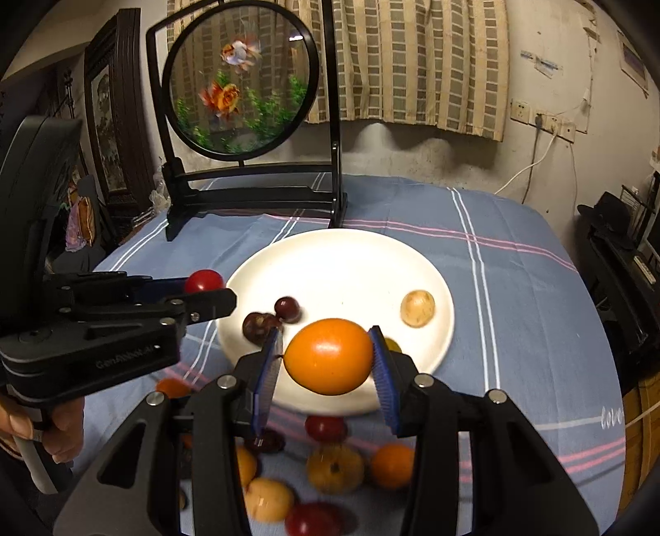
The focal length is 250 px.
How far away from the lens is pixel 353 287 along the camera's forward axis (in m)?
0.311

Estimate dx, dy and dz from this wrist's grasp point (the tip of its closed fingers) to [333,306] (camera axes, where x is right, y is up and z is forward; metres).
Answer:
(0.007, -0.007, 0.160)

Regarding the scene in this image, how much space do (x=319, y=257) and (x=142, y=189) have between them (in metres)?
1.450

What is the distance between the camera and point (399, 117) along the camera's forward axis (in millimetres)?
745

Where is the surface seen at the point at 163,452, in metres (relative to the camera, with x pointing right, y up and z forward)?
(-0.044, -0.050, 0.044)

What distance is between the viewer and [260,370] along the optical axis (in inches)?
3.29

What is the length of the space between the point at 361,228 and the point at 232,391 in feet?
1.183

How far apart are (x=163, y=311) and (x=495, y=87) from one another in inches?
38.22

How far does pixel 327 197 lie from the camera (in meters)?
0.417

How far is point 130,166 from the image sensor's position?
3.551 ft

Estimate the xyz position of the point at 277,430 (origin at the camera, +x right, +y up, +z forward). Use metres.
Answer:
(-0.044, -0.143, 0.189)

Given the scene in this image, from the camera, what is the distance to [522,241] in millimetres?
335

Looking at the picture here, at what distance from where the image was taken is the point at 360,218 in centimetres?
42.4

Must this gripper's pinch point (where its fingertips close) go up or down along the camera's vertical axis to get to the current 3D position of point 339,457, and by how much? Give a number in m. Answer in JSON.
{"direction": "down", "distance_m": 0.102}

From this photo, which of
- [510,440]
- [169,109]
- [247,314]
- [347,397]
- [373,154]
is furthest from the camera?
[373,154]

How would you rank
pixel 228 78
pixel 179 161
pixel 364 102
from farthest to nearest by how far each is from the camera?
pixel 364 102
pixel 179 161
pixel 228 78

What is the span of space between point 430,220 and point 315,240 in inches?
7.90

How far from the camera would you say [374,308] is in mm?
283

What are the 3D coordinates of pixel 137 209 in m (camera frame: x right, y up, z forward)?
(-1.160, 0.370, 1.212)

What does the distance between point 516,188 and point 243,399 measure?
1.129m

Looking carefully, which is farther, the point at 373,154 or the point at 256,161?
the point at 256,161

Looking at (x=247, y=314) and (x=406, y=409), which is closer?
(x=406, y=409)

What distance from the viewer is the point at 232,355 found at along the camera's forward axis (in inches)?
8.53

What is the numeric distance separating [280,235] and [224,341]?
9.29 inches

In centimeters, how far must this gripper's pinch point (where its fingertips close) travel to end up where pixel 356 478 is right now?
11.8

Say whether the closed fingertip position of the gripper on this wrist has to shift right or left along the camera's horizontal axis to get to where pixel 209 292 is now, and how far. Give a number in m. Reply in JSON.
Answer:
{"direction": "left", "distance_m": 0.071}

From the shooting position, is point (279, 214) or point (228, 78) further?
point (279, 214)
